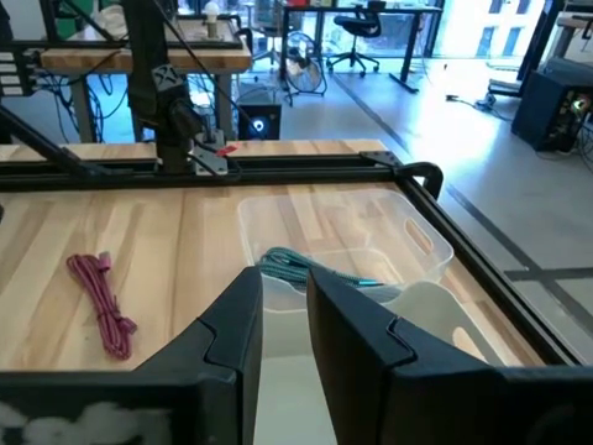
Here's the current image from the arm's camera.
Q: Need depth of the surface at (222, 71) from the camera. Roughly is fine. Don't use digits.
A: one thousand four hundred eighty-five millimetres
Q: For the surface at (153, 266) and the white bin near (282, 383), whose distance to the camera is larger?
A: the surface at (153, 266)
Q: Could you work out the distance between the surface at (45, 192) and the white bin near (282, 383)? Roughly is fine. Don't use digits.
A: four hundred sixty-eight millimetres
